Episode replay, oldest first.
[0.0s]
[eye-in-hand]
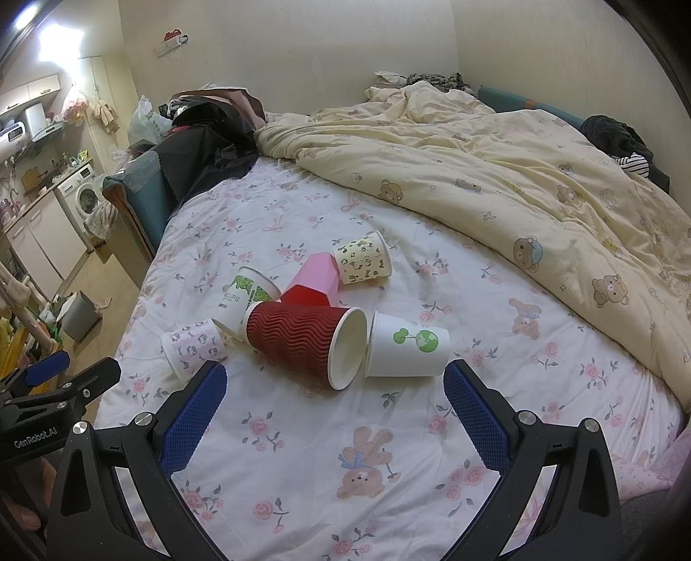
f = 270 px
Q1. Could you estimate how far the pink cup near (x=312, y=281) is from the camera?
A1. 317 mm

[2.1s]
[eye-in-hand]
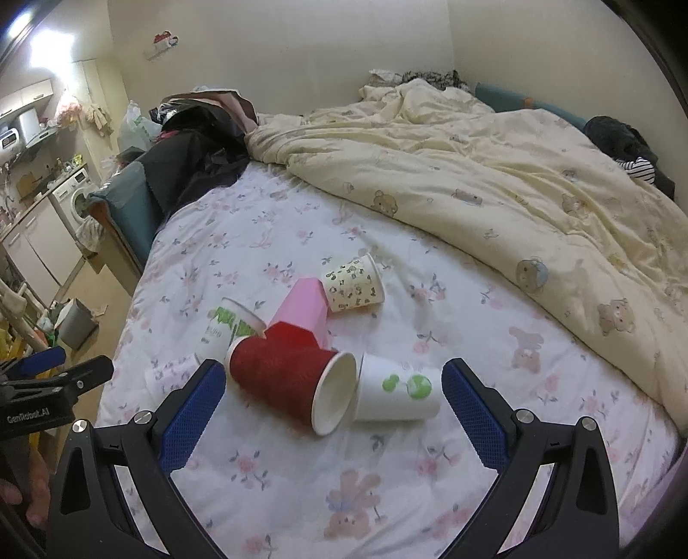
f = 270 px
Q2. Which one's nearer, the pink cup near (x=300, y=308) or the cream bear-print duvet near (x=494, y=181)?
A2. the pink cup

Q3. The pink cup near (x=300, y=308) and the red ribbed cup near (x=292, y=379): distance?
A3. 98 mm

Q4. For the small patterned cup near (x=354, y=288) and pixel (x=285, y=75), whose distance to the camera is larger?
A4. pixel (x=285, y=75)

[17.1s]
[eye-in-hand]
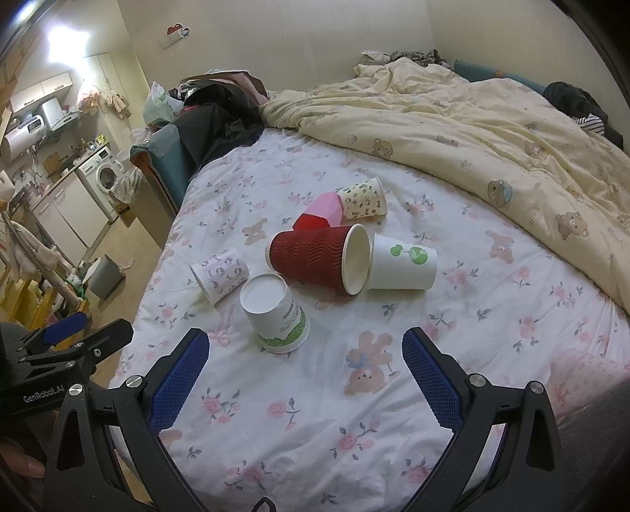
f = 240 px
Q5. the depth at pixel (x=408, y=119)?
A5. 491 mm

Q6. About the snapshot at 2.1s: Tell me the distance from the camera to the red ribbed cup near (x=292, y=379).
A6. 223 mm

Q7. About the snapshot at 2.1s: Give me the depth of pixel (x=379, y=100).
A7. 986 mm

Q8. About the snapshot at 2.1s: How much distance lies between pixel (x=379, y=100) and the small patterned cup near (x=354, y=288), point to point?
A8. 1092 mm

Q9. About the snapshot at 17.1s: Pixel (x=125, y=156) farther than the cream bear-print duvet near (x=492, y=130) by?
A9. 327 mm

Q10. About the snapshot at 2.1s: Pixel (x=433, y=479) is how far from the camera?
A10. 194 mm

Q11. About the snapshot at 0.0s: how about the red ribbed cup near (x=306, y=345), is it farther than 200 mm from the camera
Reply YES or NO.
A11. YES

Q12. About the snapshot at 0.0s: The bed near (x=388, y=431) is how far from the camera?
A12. 233 mm

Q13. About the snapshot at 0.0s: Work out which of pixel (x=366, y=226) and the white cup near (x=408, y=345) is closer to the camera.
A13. the white cup near (x=408, y=345)

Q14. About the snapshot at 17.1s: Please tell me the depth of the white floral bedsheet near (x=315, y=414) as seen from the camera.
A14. 211 mm

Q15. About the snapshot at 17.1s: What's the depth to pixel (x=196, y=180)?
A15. 629 mm

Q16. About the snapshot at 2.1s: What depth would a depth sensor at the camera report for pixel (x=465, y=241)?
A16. 362 mm

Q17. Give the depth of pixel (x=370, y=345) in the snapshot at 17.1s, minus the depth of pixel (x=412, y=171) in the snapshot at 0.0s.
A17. -216 mm

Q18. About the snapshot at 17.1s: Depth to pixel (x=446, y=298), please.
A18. 267 mm

